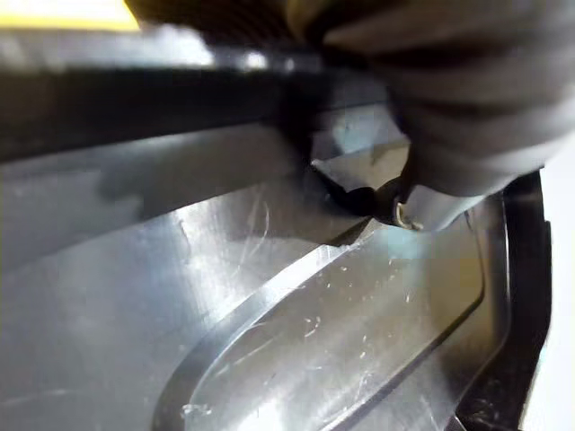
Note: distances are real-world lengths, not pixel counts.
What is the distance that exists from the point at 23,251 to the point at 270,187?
6.6 cm

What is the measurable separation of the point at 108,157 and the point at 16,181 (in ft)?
0.064

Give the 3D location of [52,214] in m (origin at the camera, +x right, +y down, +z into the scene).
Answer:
(-0.059, -0.002, 0.066)

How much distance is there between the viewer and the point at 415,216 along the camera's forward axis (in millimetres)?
92

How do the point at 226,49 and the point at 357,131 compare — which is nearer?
the point at 226,49

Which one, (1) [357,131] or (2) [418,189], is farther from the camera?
(1) [357,131]

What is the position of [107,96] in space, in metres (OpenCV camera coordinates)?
(-0.042, -0.028, 0.061)

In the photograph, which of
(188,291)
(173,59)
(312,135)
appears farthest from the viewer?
(312,135)

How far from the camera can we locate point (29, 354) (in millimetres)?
63

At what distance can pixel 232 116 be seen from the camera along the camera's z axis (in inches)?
3.26

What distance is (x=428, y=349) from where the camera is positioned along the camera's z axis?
6.29 inches

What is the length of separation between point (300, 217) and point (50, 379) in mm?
82

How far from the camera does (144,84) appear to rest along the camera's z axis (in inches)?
2.45

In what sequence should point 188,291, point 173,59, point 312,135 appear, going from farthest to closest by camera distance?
1. point 312,135
2. point 188,291
3. point 173,59

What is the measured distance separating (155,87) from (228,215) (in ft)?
0.128

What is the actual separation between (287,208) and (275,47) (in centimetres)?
4.9

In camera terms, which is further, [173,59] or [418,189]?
[418,189]

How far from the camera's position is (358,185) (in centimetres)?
11.4

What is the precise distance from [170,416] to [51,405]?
30 mm

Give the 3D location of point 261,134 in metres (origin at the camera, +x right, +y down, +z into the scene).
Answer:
(-0.011, -0.030, 0.092)

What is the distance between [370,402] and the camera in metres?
0.134

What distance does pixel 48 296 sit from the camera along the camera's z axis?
65mm

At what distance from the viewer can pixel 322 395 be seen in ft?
0.373
